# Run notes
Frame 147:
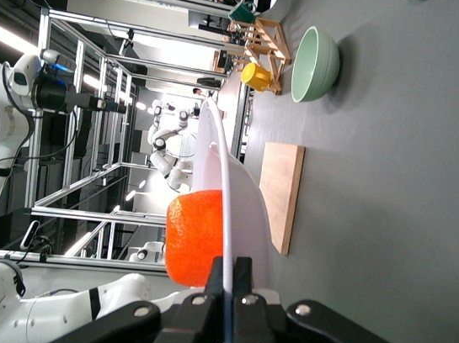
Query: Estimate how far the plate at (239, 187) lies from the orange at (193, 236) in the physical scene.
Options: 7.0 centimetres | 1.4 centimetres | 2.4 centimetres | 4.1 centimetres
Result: 4.1 centimetres
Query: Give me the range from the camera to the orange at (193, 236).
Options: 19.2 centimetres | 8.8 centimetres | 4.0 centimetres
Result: 19.2 centimetres
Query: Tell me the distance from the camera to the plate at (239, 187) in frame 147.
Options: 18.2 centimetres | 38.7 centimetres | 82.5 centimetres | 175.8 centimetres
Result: 18.2 centimetres
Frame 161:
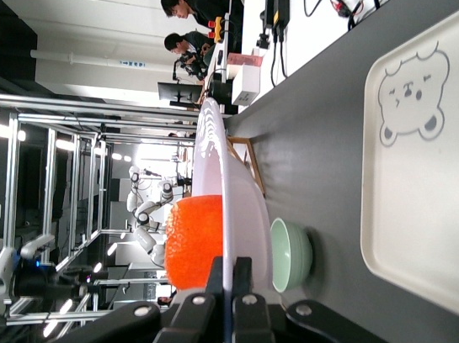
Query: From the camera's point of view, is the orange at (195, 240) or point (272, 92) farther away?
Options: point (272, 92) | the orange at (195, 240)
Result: point (272, 92)
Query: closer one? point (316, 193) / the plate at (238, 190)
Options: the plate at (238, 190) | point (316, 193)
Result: the plate at (238, 190)
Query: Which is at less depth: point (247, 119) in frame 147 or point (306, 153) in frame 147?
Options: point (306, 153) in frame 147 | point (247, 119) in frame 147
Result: point (306, 153) in frame 147
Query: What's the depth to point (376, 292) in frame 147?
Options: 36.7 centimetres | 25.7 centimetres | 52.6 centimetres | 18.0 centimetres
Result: 36.7 centimetres
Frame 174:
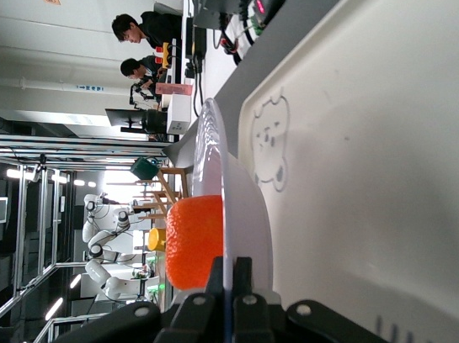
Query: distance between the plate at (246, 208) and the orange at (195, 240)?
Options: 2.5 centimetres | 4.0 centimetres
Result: 4.0 centimetres
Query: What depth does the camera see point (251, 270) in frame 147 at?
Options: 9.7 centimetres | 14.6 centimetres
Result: 14.6 centimetres
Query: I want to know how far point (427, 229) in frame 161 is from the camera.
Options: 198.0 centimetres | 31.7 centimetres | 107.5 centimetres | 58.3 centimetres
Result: 31.7 centimetres
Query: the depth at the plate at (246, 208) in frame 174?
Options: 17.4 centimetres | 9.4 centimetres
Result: 17.4 centimetres
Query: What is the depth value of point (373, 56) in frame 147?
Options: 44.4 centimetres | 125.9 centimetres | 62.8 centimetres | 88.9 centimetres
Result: 44.4 centimetres
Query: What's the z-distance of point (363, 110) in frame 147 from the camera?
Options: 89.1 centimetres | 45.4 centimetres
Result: 45.4 centimetres
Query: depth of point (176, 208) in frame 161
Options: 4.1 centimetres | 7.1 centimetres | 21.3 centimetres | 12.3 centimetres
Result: 21.3 centimetres
